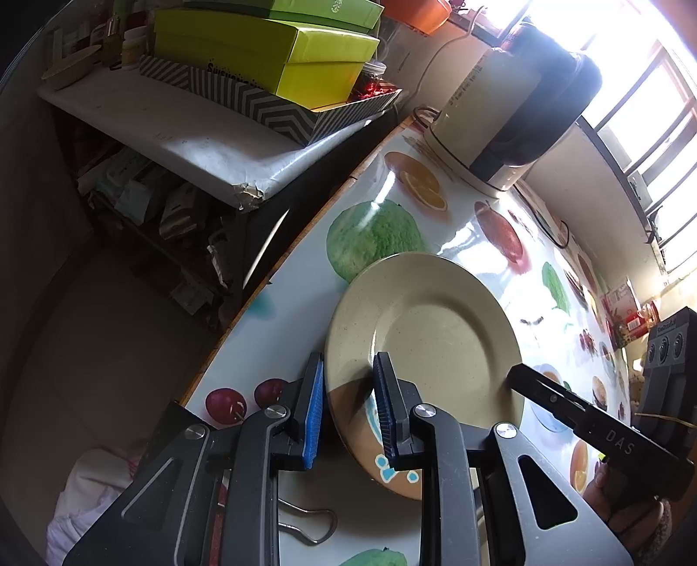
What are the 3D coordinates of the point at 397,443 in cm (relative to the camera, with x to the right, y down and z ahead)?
(1.5, 4.4, 6.8)

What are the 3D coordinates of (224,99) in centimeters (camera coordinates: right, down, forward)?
(-12.1, -19.1, 19.3)

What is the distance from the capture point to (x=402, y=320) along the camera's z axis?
145 millimetres

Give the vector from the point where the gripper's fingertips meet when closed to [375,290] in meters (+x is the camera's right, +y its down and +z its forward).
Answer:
(0.015, -0.036, 0.008)

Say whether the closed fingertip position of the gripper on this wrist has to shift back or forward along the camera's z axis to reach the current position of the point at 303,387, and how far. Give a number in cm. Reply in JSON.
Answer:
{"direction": "back", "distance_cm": 3.9}

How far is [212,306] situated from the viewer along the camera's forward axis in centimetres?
65.3

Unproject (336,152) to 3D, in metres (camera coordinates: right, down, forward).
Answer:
(-0.011, -0.150, 0.259)

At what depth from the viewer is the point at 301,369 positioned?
4.96 inches

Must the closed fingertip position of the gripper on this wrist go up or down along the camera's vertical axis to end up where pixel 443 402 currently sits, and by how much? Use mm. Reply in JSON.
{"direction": "down", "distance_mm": 27}

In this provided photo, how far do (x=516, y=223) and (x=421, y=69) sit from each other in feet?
1.220

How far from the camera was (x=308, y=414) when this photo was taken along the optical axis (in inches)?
3.09

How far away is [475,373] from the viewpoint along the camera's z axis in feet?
0.495

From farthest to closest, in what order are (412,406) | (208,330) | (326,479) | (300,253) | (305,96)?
(208,330), (305,96), (300,253), (326,479), (412,406)

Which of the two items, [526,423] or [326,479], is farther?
[526,423]

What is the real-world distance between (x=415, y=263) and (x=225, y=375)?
0.122 metres

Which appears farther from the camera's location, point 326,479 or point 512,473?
point 326,479

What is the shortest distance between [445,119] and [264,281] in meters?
0.303

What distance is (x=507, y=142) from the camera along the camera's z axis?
0.201m

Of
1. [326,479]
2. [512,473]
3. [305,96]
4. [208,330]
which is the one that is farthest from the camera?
[208,330]

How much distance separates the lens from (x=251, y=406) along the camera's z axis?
10.9 cm

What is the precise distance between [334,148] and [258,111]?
9.1cm

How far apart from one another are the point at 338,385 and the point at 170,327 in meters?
0.729

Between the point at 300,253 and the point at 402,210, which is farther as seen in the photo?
the point at 402,210

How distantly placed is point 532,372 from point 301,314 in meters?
0.153

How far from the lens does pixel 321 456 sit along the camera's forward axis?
0.110 meters

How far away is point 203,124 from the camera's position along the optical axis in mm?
179

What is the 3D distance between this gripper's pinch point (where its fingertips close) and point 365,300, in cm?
3.2
